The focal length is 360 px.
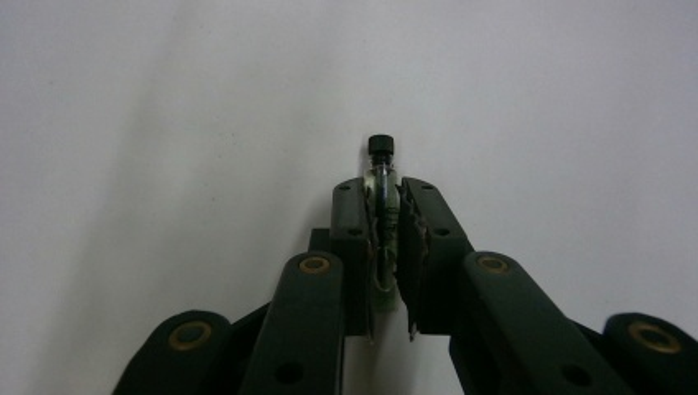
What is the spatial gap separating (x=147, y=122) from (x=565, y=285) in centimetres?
14.4

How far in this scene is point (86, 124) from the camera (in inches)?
4.55

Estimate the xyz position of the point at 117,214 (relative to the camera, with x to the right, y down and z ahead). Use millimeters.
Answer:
(-72, 5, 111)

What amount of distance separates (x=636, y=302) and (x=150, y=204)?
0.156 m

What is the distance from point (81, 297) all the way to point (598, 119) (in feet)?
0.579

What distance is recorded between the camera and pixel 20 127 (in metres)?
0.115

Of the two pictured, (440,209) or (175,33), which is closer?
(440,209)

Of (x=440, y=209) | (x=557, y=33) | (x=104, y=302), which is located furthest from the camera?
(x=557, y=33)

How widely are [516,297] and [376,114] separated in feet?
0.250

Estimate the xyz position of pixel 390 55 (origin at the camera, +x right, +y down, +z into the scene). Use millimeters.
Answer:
(15, -50, 124)

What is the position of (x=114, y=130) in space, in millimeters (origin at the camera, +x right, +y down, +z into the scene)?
(-76, -22, 116)

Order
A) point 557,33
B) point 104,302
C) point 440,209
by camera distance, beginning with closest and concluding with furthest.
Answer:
point 440,209
point 104,302
point 557,33

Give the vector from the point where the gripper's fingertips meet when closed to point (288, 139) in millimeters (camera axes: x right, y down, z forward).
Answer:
(-29, -27, 4)

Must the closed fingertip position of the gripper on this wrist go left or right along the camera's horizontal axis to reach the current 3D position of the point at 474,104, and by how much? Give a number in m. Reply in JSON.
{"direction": "right", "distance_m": 0.033}

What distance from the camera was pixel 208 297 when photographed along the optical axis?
107mm

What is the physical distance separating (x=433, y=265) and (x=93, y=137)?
4.48 inches

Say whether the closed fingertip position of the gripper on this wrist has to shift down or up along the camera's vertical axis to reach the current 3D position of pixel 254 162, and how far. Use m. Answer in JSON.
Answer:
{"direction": "up", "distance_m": 0.019}

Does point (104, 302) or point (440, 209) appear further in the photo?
point (104, 302)

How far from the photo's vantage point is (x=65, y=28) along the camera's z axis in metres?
0.121

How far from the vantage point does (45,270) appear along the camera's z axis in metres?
0.107

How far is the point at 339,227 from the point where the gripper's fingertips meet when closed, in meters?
0.037

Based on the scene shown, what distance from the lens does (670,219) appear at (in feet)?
0.382

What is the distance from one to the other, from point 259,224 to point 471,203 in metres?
0.068

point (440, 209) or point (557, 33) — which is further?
point (557, 33)

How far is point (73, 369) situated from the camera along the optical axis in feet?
0.335

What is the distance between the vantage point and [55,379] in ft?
0.334

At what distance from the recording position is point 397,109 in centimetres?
12.1
